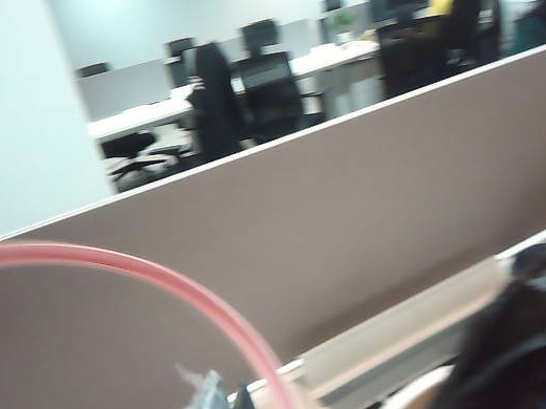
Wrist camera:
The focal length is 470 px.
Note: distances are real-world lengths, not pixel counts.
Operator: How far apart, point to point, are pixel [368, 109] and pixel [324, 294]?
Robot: 26.8 cm
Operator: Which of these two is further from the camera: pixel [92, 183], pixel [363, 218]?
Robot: Pixel [92, 183]
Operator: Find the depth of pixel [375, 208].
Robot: 68.3 cm
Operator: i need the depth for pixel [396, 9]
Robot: 359.3 cm
